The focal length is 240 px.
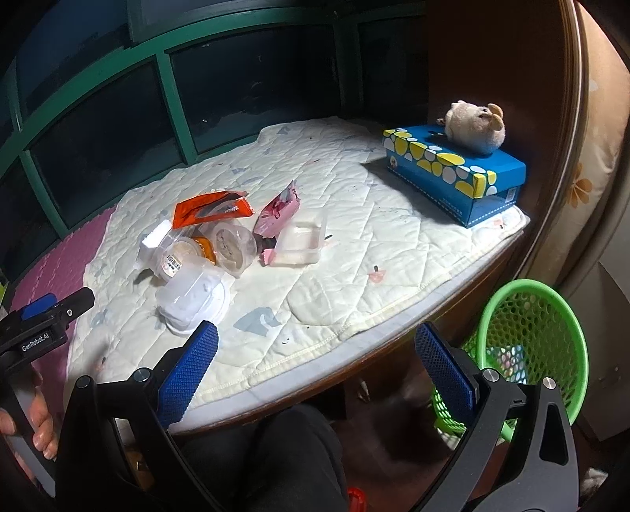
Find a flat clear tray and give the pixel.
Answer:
(301,240)

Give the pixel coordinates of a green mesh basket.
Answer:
(540,334)

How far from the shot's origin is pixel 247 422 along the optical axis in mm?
215

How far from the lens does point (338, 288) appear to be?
26.5cm

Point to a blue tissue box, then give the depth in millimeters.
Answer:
(453, 173), 278 millimeters

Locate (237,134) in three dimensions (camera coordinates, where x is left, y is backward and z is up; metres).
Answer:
(0.271, -0.725, 0.409)

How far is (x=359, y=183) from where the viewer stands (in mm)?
427

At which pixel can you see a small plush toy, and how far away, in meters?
[475,127], 0.255 meters

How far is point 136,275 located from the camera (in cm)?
32.8

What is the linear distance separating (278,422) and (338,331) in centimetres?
17.5

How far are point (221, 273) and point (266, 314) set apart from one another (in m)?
0.087

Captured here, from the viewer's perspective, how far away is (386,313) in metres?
0.238

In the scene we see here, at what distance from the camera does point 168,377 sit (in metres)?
0.063

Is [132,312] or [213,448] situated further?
[132,312]

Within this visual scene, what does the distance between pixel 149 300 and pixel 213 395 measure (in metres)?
0.187

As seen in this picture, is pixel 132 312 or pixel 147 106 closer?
pixel 132 312

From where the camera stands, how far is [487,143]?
25.8 centimetres

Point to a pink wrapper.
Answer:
(277, 208)

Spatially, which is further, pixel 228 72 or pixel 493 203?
pixel 228 72

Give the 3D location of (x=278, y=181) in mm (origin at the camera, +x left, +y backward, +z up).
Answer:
(77, -475, 148)

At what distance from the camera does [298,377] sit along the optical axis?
207 millimetres

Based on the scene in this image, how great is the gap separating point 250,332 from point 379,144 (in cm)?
54.1
